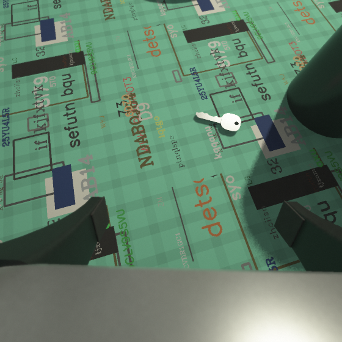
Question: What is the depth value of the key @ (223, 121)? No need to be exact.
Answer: It's about 0.15 meters away.

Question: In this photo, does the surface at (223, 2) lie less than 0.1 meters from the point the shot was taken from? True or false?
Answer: False.

